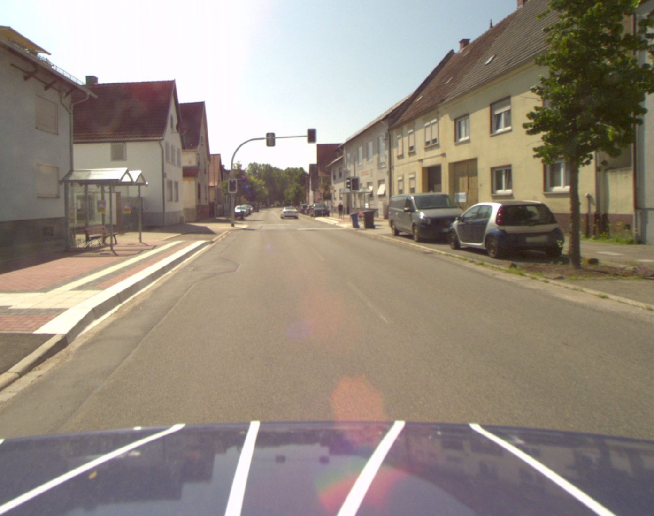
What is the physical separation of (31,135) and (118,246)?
17.8ft

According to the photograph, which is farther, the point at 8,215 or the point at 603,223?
the point at 603,223

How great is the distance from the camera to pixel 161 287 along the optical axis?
8.69 meters

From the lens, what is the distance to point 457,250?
1405 centimetres

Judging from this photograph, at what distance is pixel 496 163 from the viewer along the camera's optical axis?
2079cm

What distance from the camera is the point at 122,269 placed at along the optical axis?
970 cm

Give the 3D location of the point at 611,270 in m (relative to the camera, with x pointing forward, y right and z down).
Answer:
(10.71, 6.09, 0.18)

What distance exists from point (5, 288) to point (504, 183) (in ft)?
64.2

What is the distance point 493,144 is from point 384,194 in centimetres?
1661

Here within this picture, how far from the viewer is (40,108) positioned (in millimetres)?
14979

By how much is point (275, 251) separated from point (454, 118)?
48.9 feet

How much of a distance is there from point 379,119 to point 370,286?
36.6 metres

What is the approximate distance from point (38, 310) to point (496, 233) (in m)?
10.4

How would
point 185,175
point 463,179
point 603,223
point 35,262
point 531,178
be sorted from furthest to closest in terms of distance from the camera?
point 185,175
point 463,179
point 531,178
point 603,223
point 35,262

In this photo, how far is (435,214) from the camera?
16.6 metres

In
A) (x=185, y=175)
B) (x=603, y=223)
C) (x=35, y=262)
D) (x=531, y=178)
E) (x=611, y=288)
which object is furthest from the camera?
(x=185, y=175)

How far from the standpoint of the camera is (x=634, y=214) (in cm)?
1416

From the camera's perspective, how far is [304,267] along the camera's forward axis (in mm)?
11368

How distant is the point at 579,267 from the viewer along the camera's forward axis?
9862mm

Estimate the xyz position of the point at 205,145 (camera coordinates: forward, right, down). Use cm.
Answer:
(4426, -1344, -1230)

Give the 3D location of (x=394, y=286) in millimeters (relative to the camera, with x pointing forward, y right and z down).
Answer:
(9022, 1254, 529)

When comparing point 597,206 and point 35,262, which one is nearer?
point 35,262

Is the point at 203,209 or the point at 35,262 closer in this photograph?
the point at 35,262
